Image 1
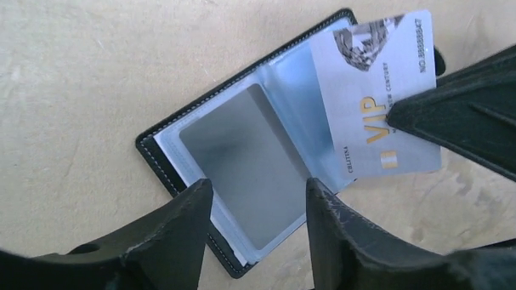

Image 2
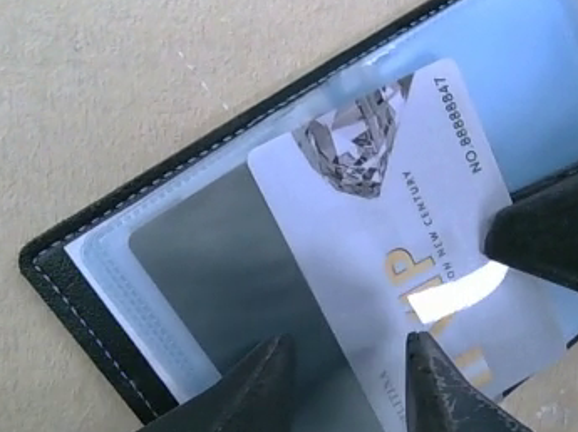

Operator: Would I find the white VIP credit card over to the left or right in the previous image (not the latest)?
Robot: right
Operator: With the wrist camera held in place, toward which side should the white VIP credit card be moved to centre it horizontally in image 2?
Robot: left
